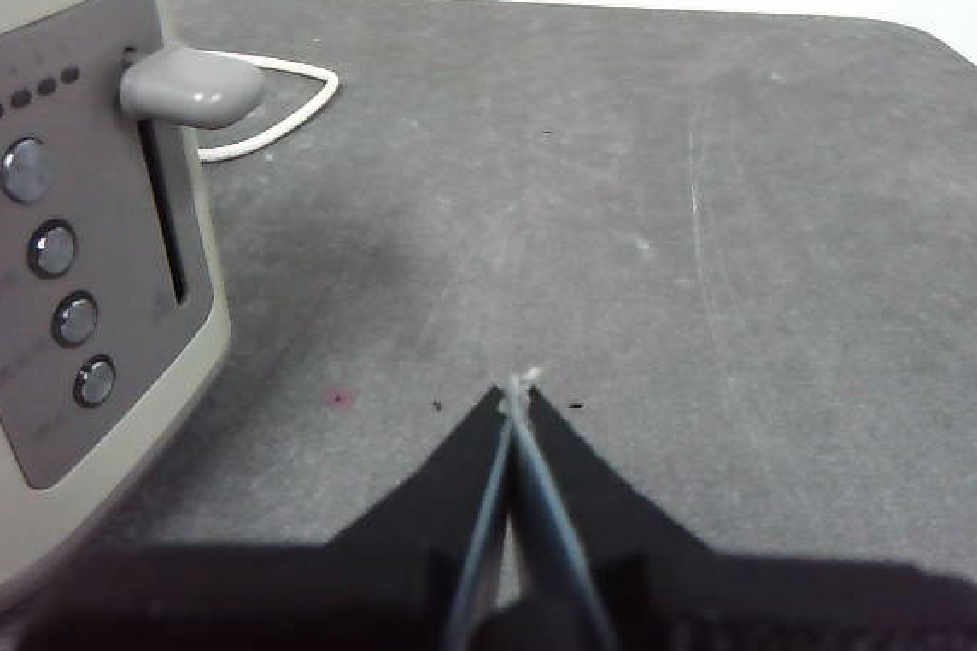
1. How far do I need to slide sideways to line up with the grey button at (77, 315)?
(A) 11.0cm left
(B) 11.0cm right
(A) 11.0cm left
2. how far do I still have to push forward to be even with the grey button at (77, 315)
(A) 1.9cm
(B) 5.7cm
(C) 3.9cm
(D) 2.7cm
(B) 5.7cm
